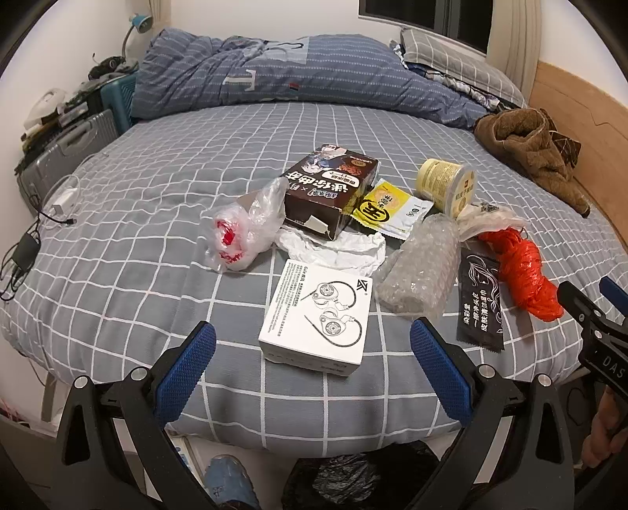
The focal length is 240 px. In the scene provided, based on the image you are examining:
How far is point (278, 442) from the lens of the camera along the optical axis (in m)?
0.15

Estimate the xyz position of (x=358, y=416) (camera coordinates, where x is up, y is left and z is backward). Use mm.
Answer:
(-125, -36, -158)

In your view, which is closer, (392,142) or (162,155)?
(162,155)

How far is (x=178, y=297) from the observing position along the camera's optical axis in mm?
206

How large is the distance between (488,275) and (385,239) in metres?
0.13

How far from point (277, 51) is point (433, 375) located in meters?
1.02

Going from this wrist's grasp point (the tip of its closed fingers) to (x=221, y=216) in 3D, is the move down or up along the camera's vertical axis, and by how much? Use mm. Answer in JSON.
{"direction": "up", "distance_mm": 72}

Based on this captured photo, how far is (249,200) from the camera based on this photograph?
0.840 ft

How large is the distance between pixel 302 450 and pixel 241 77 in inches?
39.46

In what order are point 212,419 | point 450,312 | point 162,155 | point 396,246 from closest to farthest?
point 212,419 < point 450,312 < point 396,246 < point 162,155

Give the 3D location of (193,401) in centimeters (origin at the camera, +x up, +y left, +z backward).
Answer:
(-11.8, 9.7, -15.5)

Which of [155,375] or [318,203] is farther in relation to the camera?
[318,203]

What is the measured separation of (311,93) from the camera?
0.72 metres

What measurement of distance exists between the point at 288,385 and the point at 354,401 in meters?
0.05

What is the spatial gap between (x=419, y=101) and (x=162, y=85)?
3.200 ft

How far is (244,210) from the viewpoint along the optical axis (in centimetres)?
21.7

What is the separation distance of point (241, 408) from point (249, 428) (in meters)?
0.02

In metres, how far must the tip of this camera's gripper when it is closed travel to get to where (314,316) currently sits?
0.03

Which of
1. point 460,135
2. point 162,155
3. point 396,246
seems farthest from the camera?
point 460,135

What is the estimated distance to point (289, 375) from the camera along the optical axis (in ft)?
0.56

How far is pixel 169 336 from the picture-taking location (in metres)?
0.18

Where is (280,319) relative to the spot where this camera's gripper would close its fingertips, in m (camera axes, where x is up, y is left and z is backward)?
(-0.007, 0.021, -0.028)

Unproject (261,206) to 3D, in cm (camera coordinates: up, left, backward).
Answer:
(4.8, 4.8, -22.1)

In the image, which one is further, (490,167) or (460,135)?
(460,135)

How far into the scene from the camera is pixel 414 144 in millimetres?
533

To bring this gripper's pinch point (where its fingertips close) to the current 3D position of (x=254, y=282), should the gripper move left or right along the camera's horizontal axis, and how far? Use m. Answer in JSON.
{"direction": "left", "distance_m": 0.053}

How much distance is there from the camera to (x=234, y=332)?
184 mm
